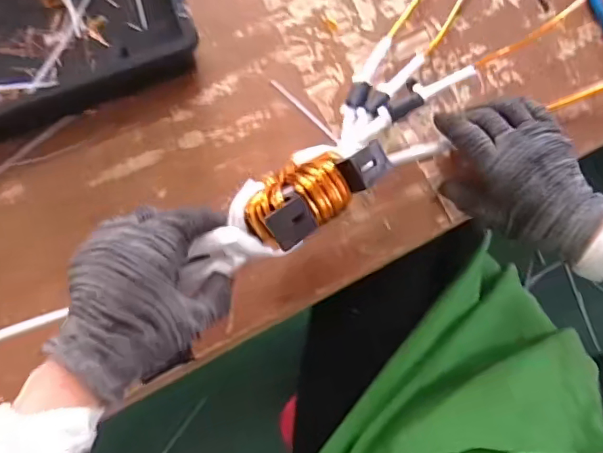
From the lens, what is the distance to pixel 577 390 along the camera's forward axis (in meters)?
0.488

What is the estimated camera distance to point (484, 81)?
18.09 inches

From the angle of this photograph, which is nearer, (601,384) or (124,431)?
(601,384)

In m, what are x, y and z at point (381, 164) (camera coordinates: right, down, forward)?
(0.056, -0.044, 0.350)

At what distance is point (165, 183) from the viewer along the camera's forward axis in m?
0.474

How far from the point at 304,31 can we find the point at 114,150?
0.214 meters

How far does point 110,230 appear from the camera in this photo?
0.350m

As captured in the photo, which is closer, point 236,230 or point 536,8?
point 236,230

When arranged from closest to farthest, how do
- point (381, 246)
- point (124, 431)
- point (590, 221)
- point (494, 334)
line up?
point (590, 221) → point (381, 246) → point (494, 334) → point (124, 431)

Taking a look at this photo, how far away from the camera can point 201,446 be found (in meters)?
1.133

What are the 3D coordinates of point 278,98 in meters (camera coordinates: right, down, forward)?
(-0.021, -0.122, 0.479)

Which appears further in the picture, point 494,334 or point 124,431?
point 124,431

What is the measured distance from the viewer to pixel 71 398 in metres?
0.306

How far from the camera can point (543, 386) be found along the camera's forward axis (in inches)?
18.59

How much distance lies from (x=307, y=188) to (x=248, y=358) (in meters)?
0.901

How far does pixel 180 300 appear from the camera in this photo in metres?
0.330

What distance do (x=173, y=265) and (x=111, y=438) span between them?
0.921 m

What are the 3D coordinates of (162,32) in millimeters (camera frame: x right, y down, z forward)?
(-134, -188, 494)

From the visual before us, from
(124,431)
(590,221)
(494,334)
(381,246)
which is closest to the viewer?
(590,221)

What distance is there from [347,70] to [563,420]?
38.0 cm

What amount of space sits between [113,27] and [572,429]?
571mm

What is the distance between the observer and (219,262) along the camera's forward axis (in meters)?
0.367

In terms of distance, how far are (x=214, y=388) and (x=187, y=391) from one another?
58mm
